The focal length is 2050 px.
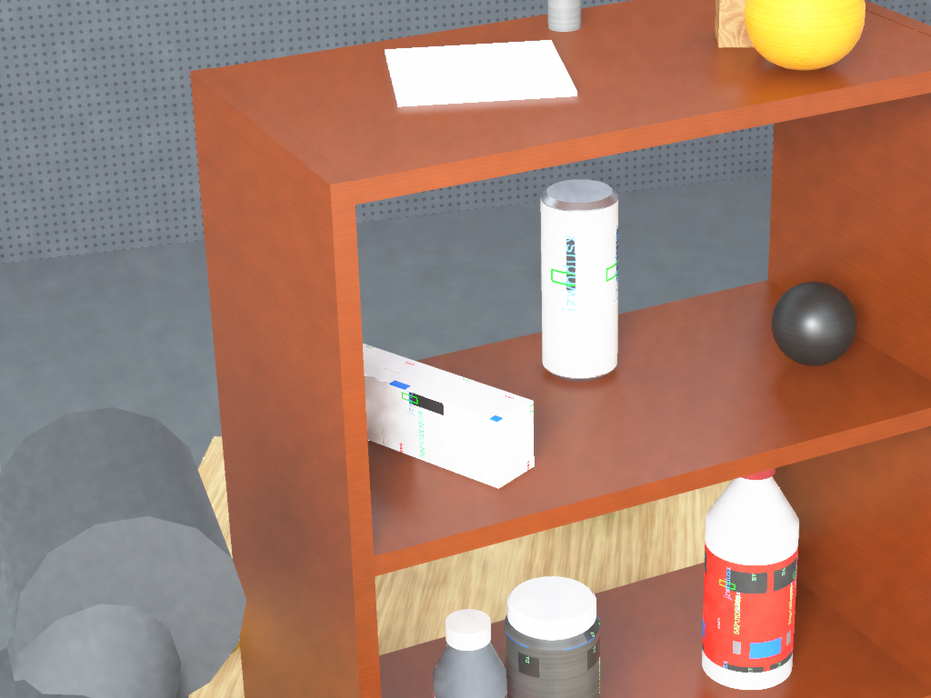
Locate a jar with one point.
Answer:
(552, 640)

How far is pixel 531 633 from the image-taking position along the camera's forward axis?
4.475 ft

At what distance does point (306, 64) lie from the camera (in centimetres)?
132.2

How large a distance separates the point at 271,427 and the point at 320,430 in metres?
0.10

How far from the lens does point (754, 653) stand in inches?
58.78

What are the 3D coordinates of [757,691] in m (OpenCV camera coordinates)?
(0.214, 0.251, 1.505)

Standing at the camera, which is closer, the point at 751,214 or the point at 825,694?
the point at 825,694

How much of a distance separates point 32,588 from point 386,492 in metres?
0.40

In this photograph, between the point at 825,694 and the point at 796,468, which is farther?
the point at 796,468

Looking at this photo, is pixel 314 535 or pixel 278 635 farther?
pixel 278 635

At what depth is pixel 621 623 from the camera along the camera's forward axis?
1.59 meters

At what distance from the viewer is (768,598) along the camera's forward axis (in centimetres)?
147.5

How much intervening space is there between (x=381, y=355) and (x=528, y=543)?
41.3cm

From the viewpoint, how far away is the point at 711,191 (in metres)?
4.54

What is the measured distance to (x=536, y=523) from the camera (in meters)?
1.27

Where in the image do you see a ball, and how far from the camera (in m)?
(814, 324), 1.413 m

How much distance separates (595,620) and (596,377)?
0.17 m

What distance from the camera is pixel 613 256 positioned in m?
1.40

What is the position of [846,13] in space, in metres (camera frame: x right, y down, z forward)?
(0.232, -0.204, 1.247)
